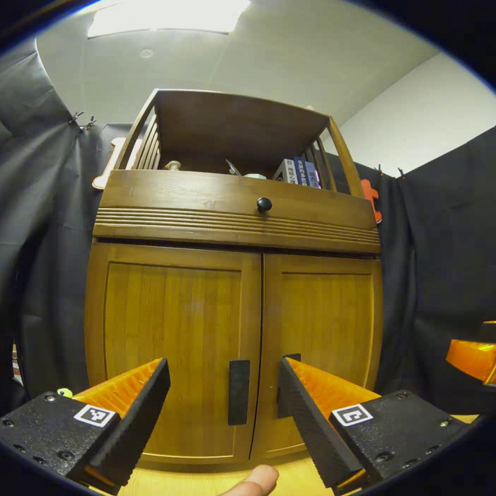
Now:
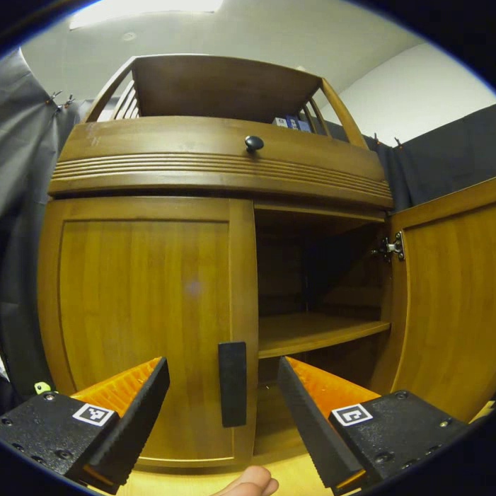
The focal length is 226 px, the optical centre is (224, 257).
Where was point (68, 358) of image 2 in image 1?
[108, 370]
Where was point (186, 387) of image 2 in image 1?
[201, 396]
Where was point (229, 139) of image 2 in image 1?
[243, 198]
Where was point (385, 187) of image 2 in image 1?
[375, 233]
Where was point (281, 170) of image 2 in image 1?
[285, 227]
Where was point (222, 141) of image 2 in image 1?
[237, 200]
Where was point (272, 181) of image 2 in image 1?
[277, 237]
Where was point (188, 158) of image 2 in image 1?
[210, 216]
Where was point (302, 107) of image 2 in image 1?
[309, 146]
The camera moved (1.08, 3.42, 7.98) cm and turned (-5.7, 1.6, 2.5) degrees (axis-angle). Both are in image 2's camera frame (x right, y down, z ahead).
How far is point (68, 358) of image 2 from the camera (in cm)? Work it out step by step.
Same point in image 1: (108, 370)
Lens distortion: too large to triangulate
Depth by eye ≈ 19.1 cm
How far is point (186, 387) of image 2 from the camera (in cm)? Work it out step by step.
Same point in image 1: (201, 396)
Lens distortion: too large to triangulate
Depth by eye ≈ 21.5 cm
